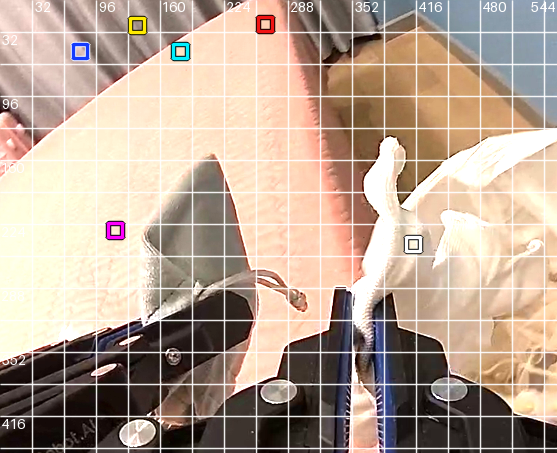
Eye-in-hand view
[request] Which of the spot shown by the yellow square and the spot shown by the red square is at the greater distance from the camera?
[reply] spot shown by the yellow square
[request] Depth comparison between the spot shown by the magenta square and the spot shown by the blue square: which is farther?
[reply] spot shown by the blue square
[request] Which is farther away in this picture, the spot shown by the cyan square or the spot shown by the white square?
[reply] spot shown by the cyan square
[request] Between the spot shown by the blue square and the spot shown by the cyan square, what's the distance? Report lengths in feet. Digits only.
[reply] 2.3
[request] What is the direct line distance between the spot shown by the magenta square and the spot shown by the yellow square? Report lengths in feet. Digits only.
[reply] 4.2
